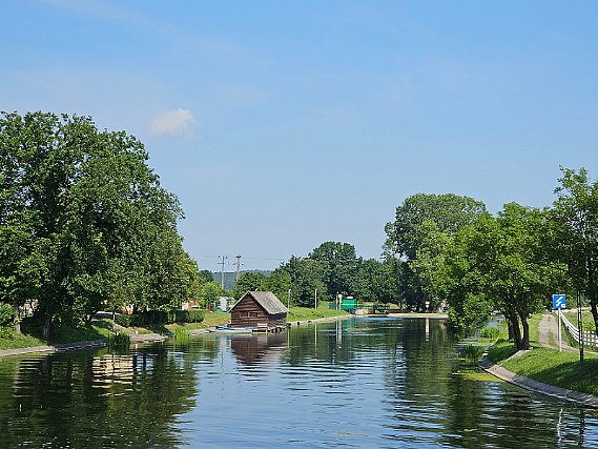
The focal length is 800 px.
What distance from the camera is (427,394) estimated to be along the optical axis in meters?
38.7

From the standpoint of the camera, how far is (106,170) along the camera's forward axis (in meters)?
66.1

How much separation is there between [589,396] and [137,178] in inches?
1856

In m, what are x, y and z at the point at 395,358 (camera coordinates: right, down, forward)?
(7.73, 10.67, 63.59)

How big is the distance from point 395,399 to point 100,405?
13.3 meters

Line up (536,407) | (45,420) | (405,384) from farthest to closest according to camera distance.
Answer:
(405,384), (536,407), (45,420)

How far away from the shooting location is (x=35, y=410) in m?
30.5

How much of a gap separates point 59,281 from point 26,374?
24.6 metres

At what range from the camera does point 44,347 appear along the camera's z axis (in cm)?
6729

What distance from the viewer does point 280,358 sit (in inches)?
2545

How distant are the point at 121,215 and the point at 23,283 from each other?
9746mm

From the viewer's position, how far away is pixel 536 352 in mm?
50556

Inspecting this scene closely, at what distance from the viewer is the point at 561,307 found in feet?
148

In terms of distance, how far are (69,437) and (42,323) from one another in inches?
2029

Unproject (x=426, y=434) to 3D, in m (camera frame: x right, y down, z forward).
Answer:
(4.23, 6.99, 26.45)

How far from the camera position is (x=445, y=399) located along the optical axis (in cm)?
3663

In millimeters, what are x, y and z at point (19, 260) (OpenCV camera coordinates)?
(-23154, 2959, 66045)

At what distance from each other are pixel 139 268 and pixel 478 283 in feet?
109

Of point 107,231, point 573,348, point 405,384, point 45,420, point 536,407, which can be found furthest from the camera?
point 107,231

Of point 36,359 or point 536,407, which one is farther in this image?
point 36,359

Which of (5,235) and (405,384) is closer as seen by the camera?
(405,384)

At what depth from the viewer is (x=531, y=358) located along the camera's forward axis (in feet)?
159

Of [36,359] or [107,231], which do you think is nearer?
[36,359]
